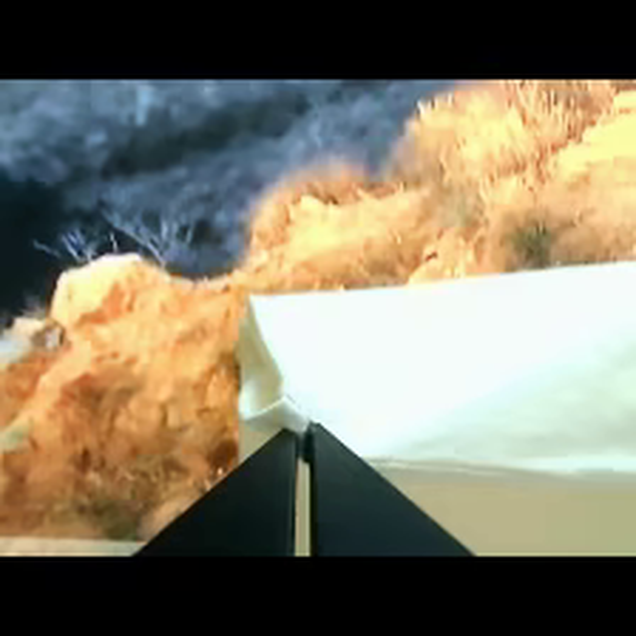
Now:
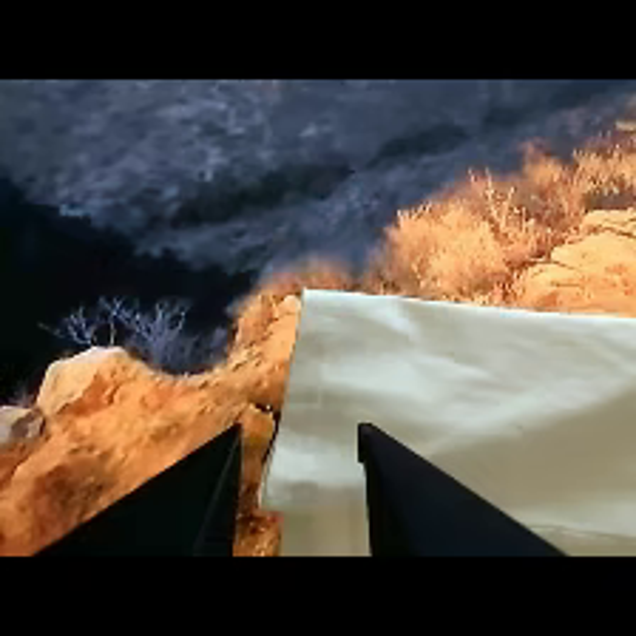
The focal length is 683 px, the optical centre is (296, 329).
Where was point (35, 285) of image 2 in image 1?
out of view
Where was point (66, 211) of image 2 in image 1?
out of view
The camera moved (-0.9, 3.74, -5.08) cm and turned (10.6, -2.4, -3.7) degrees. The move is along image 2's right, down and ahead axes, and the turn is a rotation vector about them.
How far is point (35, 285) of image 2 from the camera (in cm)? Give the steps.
In image 1: out of view, so can't triangulate
Depth: about 37.5 cm
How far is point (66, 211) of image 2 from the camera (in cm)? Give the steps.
In image 1: out of view, so can't triangulate
Depth: about 38.1 cm
